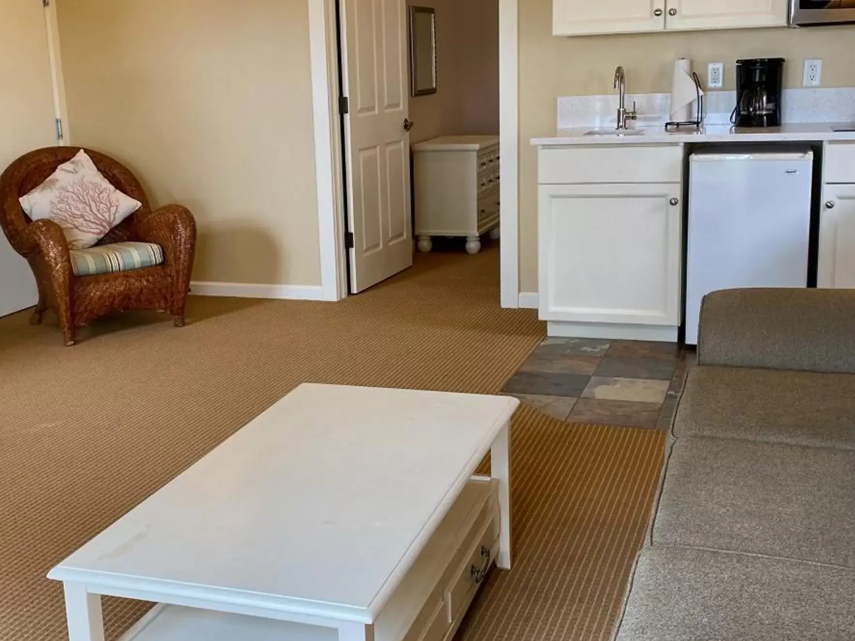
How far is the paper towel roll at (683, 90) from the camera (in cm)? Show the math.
Opposite edges: (687, 58), (683, 122)
Physical size: about 28.0 cm
Size in the image = sqrt((687 - 683)^2 + (122 - 58)^2) = 64 px
Focal length: about 1070 px
Distance from the camera = focal length * physical size / size in the image = 1070 * 28.0 / 64 = 468.1 cm
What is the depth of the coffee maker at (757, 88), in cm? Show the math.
Opposite edges: (757, 58), (757, 127)
Physical size: about 29.8 cm
Size in the image = 127 - 58 = 69 px
Distance from the camera = focal length * physical size / size in the image = 1070 * 29.8 / 69 = 462.1 cm
